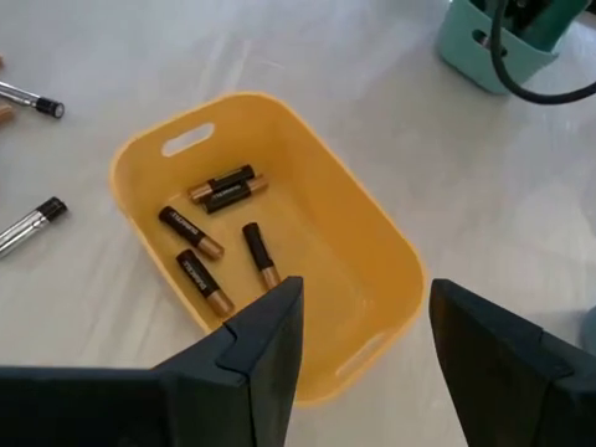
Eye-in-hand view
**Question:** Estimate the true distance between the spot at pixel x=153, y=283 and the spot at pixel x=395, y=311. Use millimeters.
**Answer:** 138 mm

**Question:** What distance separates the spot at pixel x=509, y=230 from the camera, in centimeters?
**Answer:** 30.0 cm

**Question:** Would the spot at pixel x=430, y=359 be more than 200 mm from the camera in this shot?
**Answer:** yep

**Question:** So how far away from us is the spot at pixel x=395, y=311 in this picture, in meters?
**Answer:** 0.224 m

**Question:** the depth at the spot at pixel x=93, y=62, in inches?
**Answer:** 11.3 in

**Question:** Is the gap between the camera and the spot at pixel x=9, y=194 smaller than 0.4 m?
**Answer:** yep

